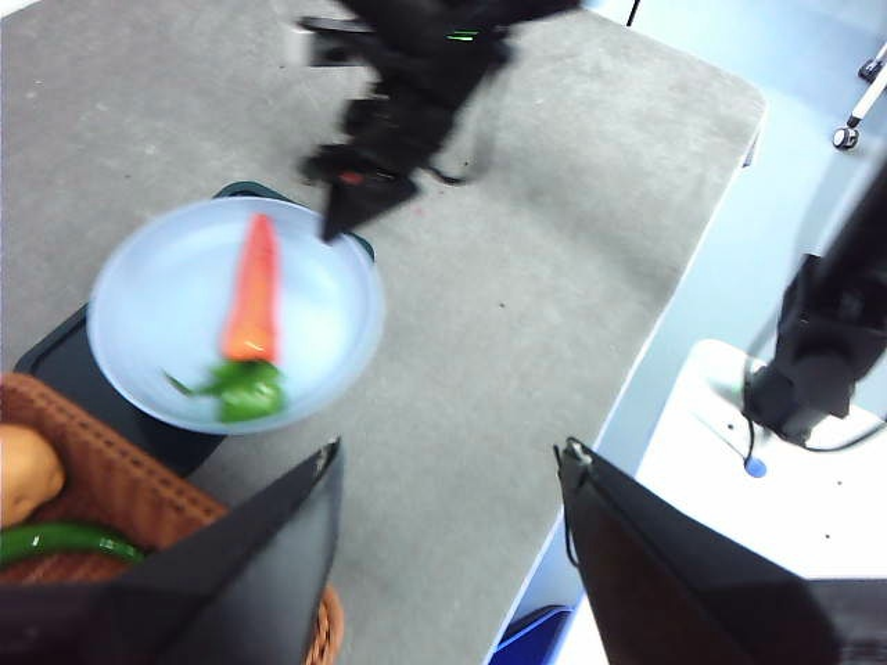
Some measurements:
After a horizontal flip of the picture, would the carrot sit further to the right or left than the tan potato?
A: left
B: right
A: left
If this image were projected onto a thin screen and watched from in front of the screen, would the green pepper @ column 25, row 541 appear to the left or right of the carrot?
A: left
B: right
A: left
Pushing the tan potato from its right side in the image, would it travel toward the middle or the edge of the photo?
A: the middle
B: the edge
B: the edge
